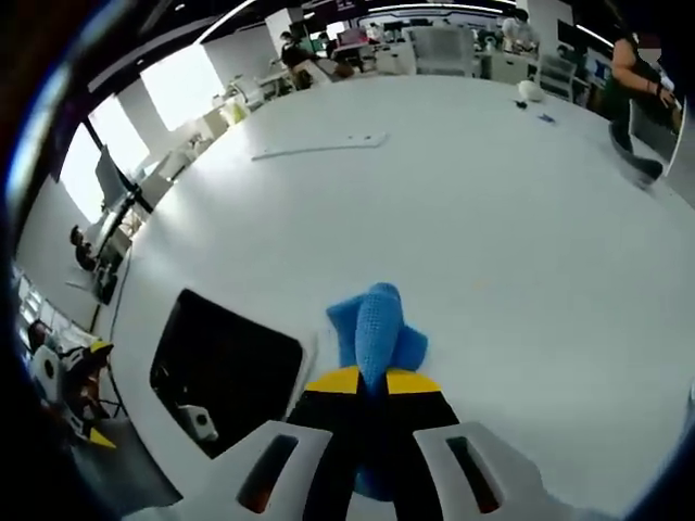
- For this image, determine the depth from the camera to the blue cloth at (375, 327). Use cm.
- 10.8 cm
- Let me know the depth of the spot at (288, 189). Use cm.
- 31.3 cm
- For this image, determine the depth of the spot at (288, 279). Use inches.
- 8.8 in
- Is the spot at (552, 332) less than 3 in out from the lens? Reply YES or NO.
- NO
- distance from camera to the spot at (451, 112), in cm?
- 36.7 cm
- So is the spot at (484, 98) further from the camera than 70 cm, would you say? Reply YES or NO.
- NO
